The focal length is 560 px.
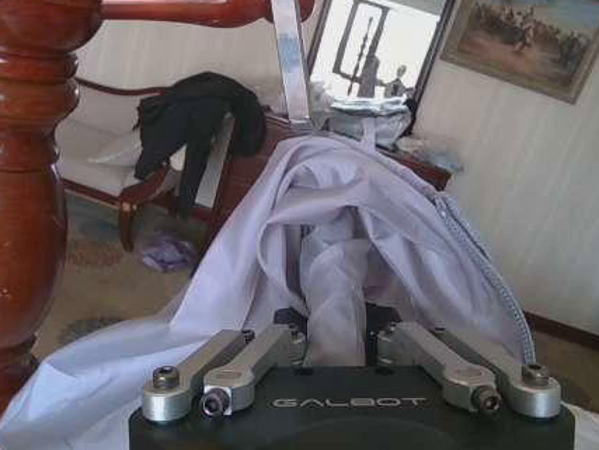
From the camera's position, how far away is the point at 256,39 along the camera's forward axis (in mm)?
3261

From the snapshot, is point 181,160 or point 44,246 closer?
point 44,246

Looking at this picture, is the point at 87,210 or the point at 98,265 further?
the point at 87,210

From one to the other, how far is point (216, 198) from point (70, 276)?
0.897m

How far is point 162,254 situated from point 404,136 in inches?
57.44

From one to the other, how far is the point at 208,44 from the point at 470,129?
1670mm

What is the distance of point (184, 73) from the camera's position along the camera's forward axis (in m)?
3.381

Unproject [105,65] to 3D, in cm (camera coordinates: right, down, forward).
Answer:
(-122.2, -101.2, 343.3)

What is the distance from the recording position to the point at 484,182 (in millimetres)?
3365

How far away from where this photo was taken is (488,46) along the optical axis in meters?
3.101

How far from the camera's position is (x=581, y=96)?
3129mm

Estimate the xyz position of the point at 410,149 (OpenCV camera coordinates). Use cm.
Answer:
(59.4, -40.7, 293.8)

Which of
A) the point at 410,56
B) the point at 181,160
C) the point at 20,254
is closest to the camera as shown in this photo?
the point at 20,254

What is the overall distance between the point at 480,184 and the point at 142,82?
2200mm

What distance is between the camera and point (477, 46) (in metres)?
3.111

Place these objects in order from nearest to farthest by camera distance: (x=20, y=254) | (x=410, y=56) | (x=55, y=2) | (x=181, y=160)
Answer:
(x=55, y=2) → (x=20, y=254) → (x=181, y=160) → (x=410, y=56)

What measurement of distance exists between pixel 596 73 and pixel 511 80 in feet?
1.558

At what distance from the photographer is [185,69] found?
3376 millimetres

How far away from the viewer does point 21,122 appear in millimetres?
296

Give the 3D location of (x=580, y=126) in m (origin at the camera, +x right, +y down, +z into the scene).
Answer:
(1.646, -0.577, 3.185)

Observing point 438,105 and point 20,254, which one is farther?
point 438,105

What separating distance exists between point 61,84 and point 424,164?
2703 millimetres

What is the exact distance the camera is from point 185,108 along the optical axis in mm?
2654
